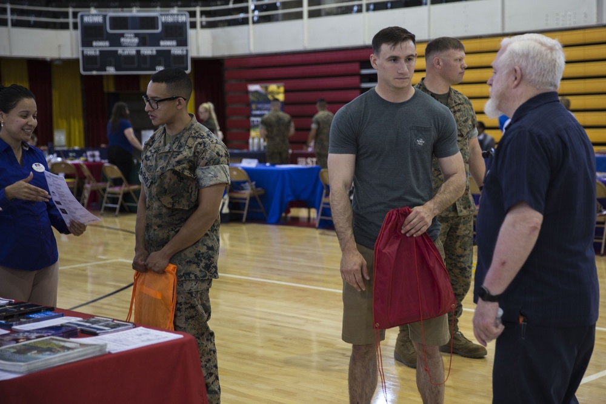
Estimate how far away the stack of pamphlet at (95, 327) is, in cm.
220.1
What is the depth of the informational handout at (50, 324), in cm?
225.4
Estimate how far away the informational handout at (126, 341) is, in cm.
207.6
